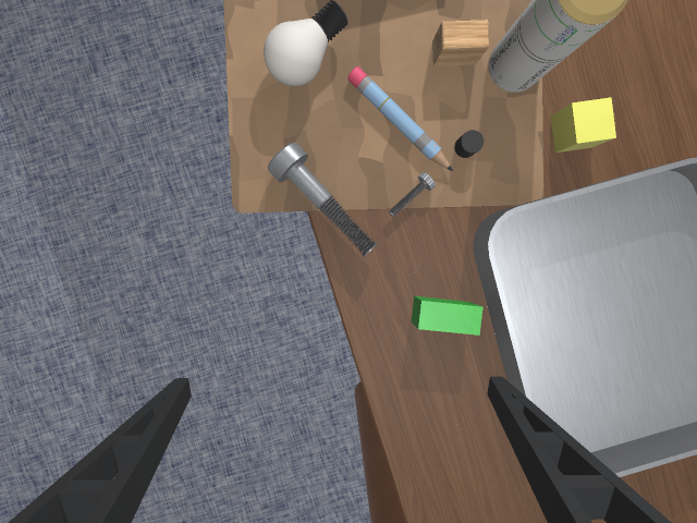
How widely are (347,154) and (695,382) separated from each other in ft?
1.421

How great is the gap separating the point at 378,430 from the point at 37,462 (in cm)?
148.0

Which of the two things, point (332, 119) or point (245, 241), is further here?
point (245, 241)

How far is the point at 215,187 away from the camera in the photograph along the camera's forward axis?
52.49 inches

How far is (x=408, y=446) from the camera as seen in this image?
425 mm

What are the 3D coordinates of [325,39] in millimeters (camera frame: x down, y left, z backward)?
(-202, 21, -373)

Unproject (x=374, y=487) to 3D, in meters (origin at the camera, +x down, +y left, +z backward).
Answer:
(0.429, -0.049, -0.779)

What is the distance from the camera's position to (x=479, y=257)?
1.328 ft

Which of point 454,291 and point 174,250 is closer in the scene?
point 454,291

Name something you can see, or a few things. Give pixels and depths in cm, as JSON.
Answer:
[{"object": "bolt", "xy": [316, 193], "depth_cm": 38.4}, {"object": "bulb", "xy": [302, 45], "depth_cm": 35.6}, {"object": "cap", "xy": [468, 144], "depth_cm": 39.2}, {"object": "block", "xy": [447, 315], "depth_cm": 38.4}, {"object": "can", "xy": [547, 38], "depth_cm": 31.5}, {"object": "marker", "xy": [398, 117], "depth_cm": 39.7}]

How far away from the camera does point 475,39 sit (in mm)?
374

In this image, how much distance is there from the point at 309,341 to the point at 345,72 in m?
1.061

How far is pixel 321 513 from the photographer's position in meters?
1.381

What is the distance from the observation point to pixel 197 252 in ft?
4.391

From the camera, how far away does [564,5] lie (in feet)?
0.929

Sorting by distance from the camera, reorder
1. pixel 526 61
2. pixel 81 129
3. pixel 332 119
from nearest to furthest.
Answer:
pixel 526 61
pixel 332 119
pixel 81 129

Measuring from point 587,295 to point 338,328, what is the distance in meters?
0.998

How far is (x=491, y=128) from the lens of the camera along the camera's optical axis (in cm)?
41.6
